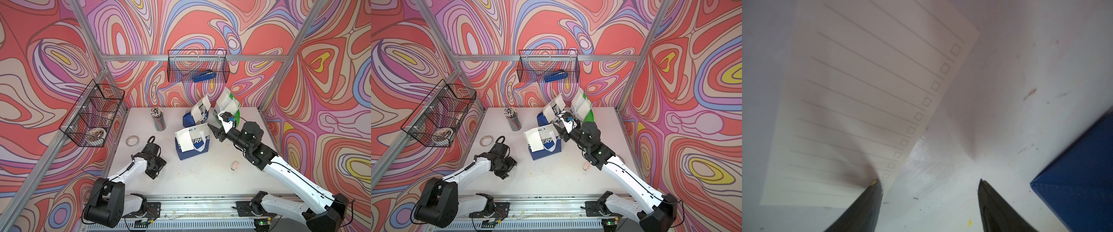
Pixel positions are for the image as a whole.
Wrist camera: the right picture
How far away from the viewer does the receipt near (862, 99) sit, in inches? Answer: Approximately 2.6in.
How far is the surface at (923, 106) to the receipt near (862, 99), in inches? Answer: approx 1.3in
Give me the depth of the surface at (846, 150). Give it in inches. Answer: Around 3.1in.
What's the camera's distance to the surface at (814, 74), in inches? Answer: About 2.2in from the camera.
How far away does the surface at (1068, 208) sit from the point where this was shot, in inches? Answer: 5.1in.
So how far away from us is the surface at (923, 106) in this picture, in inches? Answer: Depth: 3.0in.
